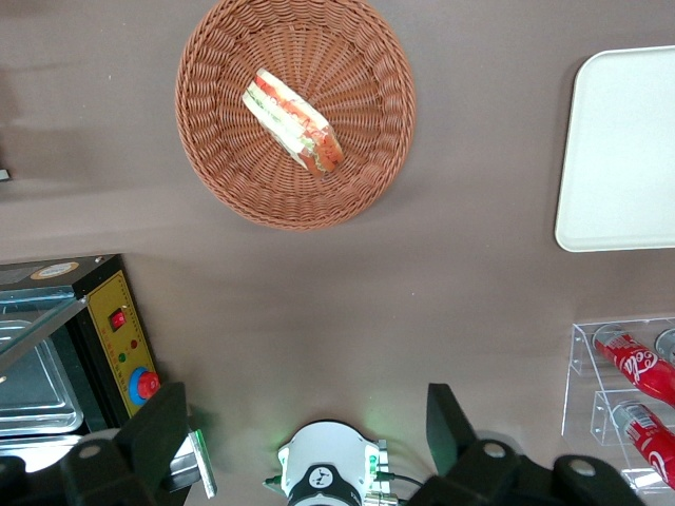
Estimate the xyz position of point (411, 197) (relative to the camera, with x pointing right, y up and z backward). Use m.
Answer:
(0.103, 0.088, -0.588)

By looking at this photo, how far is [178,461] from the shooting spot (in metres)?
0.698

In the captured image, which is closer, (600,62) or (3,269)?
(600,62)

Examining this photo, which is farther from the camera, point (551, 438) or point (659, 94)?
point (551, 438)

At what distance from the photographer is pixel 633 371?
0.561 metres

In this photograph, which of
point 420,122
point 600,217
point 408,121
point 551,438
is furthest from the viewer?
point 551,438

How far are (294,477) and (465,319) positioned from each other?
376 millimetres

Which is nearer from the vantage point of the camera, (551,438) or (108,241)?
(108,241)

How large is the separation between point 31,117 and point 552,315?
2.711 ft

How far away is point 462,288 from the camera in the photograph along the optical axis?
63.8 centimetres

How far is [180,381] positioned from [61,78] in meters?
0.502

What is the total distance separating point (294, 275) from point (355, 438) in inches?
12.40

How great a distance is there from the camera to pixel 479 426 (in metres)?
0.738

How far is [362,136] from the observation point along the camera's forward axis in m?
0.548

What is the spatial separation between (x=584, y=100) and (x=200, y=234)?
56.5cm

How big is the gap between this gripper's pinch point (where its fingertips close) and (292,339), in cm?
53.2

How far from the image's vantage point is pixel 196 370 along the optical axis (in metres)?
0.716

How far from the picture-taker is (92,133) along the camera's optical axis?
0.573 meters

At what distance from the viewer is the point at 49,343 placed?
1.846ft

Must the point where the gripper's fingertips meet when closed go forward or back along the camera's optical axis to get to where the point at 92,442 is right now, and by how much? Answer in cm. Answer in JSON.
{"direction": "back", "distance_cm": 5.5}

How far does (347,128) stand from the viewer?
21.41 inches

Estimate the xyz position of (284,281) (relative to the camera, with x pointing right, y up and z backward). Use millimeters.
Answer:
(-89, -37, -646)

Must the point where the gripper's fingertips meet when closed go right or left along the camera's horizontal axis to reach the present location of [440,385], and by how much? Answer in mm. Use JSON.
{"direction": "right", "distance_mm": 47}

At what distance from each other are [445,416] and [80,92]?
64.0 centimetres

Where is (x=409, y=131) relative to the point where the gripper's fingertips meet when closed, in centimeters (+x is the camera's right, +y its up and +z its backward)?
(9.8, 21.0, -34.1)

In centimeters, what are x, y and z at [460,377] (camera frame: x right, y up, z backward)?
(20.6, -20.5, -70.1)

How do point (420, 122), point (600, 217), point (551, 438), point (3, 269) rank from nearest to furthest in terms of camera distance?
point (420, 122)
point (600, 217)
point (3, 269)
point (551, 438)
